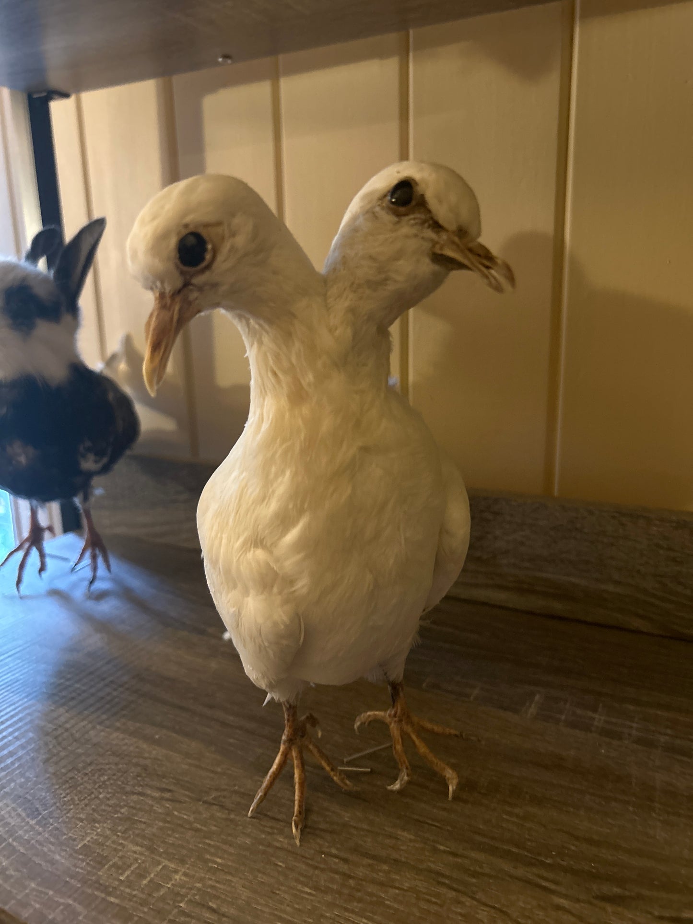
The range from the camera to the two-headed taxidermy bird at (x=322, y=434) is 31 centimetres.
